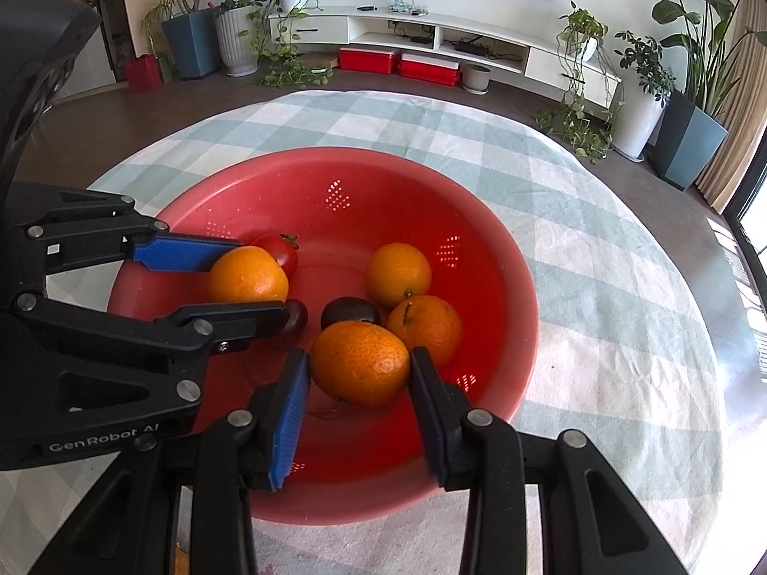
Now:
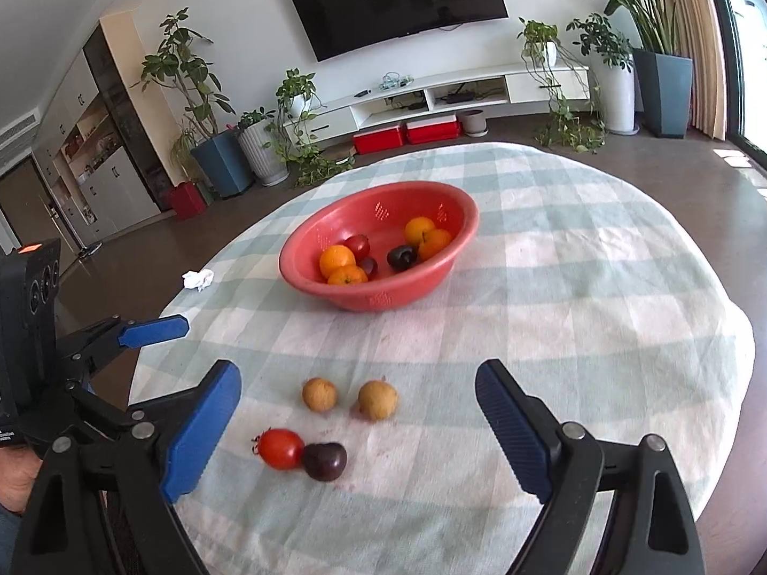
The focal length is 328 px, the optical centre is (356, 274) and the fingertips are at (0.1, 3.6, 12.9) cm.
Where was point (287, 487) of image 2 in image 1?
out of view
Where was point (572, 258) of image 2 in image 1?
[614, 406]
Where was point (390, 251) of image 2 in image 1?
[334, 299]
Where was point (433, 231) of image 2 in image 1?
[428, 300]
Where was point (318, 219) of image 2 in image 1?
[225, 184]
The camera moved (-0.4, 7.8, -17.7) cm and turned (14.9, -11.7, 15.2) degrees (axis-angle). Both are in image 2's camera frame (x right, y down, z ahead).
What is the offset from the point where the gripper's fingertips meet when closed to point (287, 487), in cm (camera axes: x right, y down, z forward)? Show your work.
Match in image 1: out of view, so can't triangulate
Depth by eye ~ 19.0 cm
Right of the camera ~ -4.8 cm
Down from the camera ~ 14.9 cm
From the fingertips = (right, down, depth) - fingertips = (-4.8, 14.9, 19.0) - (0.1, 3.6, 12.9) = (-4.9, 11.3, 6.1) cm
If I closed now, would that point be between the fingertips? no
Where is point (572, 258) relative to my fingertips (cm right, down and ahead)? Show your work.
Match in image 1: (614, 406)
Lens distortion: too large to triangulate
Depth by eye ~ 26.0 cm
Right of the camera ~ 20.3 cm
Down from the camera ~ -1.5 cm
From the fingertips = (right, down, depth) - fingertips = (20.3, -1.5, 26.0) - (0.1, 3.6, 12.9) = (20.2, -5.1, 13.1) cm
If I closed now, would that point be between the fingertips? no
